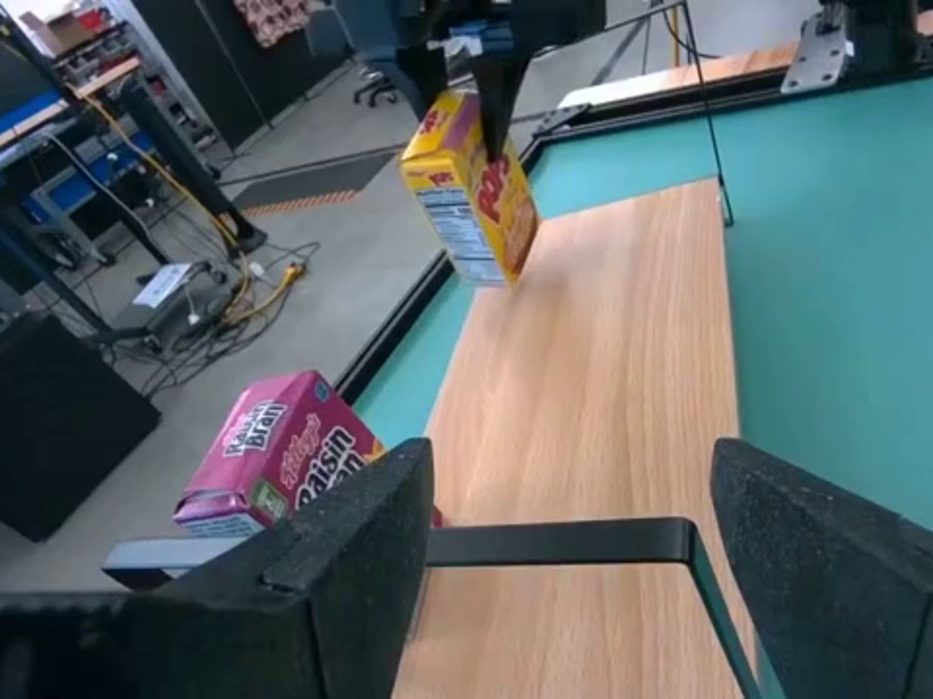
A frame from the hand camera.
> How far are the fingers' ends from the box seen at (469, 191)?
~319 mm
